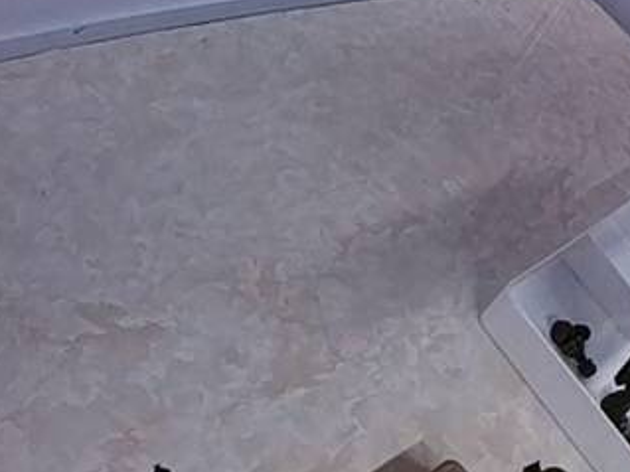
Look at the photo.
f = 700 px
estimated depth of pixel column 316, row 297:
409 mm
pixel column 494, row 291–pixel column 269, row 141 distance:
181 mm
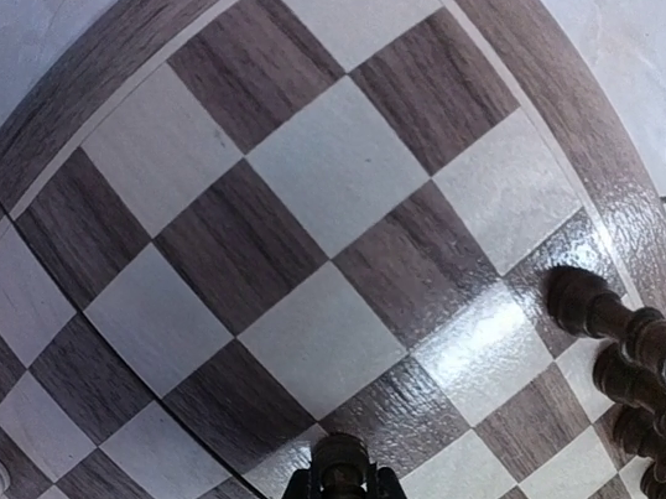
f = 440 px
estimated depth of pixel column 147, row 251:
98 mm
pixel column 362, row 447–pixel column 147, row 251 distance:
72 mm
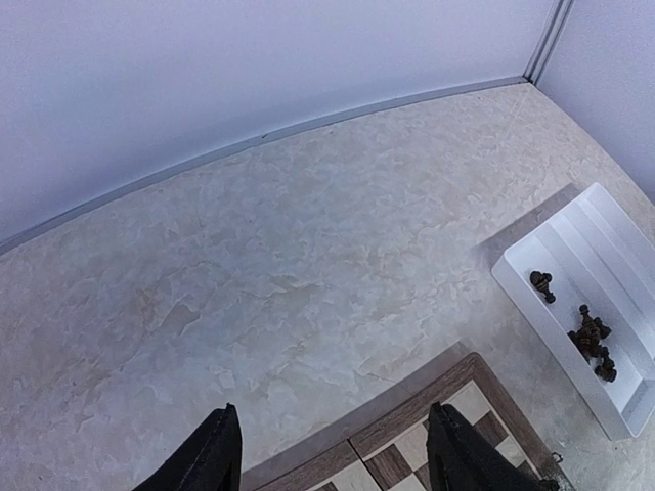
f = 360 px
estimated depth of pixel column 111, row 91:
338 mm
pixel column 536, row 189–pixel column 541, row 284 distance:
171 mm
